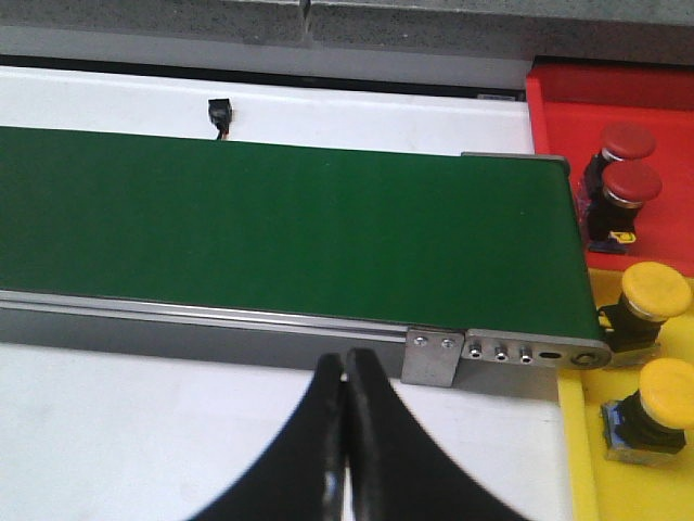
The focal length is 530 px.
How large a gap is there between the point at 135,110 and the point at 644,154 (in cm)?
46.3

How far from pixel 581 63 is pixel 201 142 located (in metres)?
0.360

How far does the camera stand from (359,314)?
1.020 ft

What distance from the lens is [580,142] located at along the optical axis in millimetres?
502

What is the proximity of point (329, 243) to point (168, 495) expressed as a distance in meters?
0.178

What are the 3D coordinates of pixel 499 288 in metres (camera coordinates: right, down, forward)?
(0.093, 0.024, 0.321)

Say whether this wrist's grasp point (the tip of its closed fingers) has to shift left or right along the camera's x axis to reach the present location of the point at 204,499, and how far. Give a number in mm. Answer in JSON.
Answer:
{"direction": "left", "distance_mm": 85}

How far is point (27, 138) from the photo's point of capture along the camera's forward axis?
0.414 metres

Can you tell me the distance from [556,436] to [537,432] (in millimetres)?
12

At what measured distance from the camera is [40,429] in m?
0.343

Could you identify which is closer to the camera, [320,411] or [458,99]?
[320,411]

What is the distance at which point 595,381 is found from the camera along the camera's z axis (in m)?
0.351

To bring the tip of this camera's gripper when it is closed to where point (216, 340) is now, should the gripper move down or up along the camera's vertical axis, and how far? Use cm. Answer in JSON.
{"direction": "down", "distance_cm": 2.7}

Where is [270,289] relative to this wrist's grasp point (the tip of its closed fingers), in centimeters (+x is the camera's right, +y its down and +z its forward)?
(-4.7, -0.7, 20.6)

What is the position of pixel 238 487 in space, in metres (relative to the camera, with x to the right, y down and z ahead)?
(-0.013, 0.030, 0.067)

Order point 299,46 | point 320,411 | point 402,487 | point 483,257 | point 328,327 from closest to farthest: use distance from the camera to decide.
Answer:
point 402,487
point 320,411
point 328,327
point 483,257
point 299,46

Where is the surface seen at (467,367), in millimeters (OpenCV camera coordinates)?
(84, 80, 360)

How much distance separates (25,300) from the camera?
0.329m

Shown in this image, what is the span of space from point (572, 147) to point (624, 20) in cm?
11.2

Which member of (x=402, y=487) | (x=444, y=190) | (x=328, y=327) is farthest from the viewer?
(x=444, y=190)

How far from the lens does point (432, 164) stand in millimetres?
389

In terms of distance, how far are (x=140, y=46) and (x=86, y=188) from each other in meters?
0.255

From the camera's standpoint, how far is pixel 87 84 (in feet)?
1.888

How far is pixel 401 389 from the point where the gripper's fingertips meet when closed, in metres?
0.249

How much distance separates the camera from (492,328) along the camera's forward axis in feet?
0.994

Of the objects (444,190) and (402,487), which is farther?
(444,190)

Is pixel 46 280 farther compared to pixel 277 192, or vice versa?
pixel 277 192
